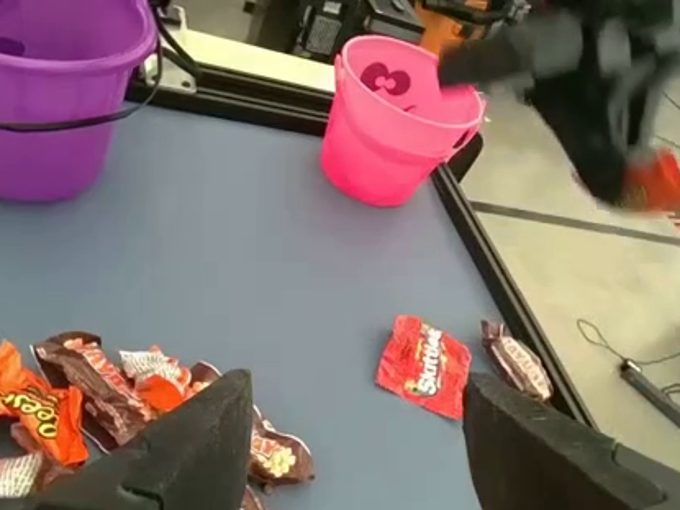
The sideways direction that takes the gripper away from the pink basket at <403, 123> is left.
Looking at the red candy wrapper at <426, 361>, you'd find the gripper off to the left in this shot.
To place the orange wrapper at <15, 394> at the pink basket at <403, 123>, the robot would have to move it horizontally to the right in the image.
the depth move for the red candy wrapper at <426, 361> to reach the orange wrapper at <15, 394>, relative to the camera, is closer
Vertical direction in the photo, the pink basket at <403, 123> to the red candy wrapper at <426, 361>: down.
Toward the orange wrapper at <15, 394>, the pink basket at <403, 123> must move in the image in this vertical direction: down.
